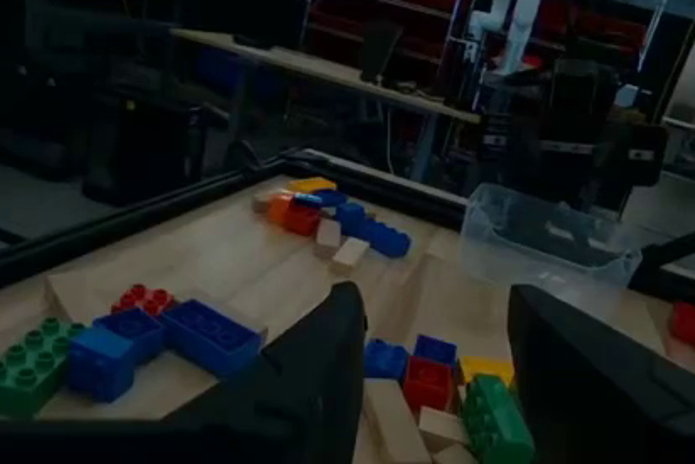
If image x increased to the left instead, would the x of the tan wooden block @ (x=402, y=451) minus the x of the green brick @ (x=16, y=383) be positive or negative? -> Negative.
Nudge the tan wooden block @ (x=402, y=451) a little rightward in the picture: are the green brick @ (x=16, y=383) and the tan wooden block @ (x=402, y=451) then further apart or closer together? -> Further apart.
